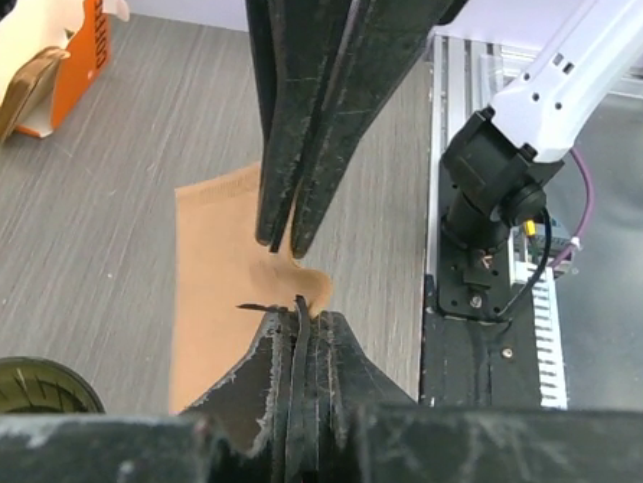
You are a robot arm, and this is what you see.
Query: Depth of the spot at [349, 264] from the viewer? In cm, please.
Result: 54.6 cm
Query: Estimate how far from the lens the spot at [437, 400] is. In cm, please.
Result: 48.0 cm
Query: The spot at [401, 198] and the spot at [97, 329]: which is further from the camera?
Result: The spot at [401, 198]
